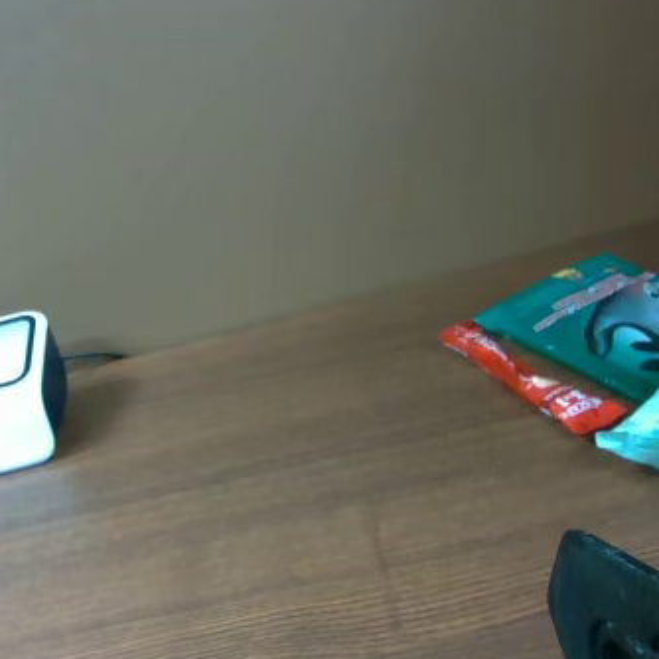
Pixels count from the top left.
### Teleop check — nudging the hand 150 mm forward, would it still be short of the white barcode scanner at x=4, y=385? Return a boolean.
True

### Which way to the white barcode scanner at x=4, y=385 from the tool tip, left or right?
Left.

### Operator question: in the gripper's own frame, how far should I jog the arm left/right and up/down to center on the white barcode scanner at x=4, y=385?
Left by 187 mm, down by 177 mm.

